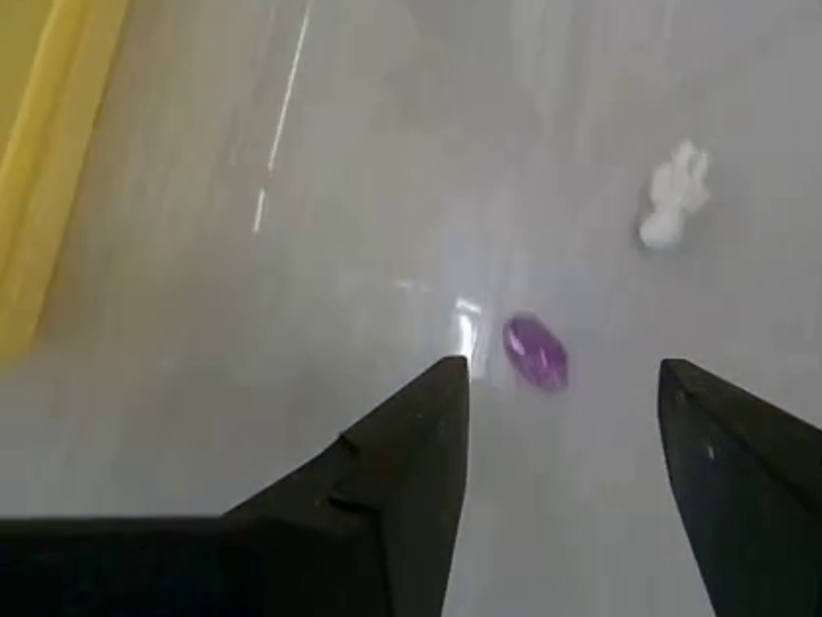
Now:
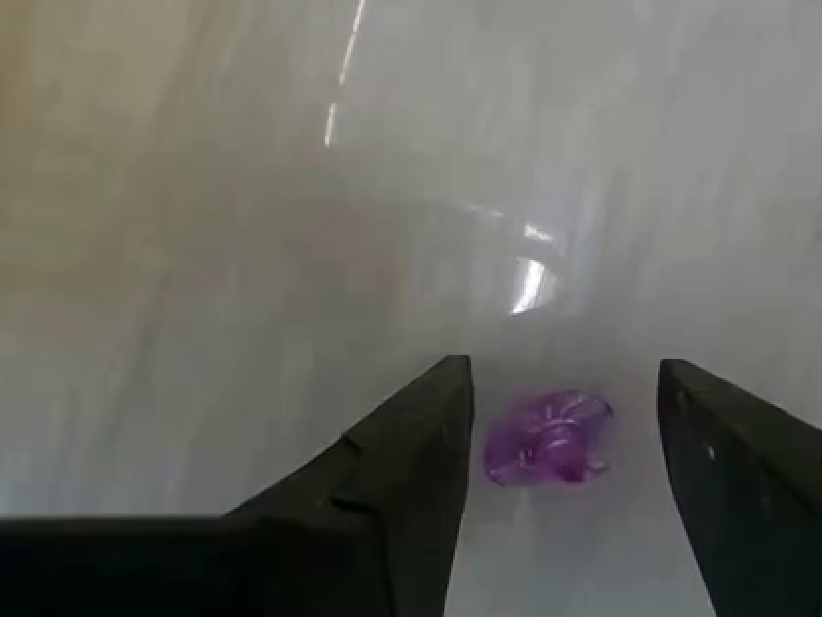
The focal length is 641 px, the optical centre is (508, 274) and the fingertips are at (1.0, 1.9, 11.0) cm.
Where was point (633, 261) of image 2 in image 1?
[511, 297]
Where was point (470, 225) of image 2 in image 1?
[408, 289]
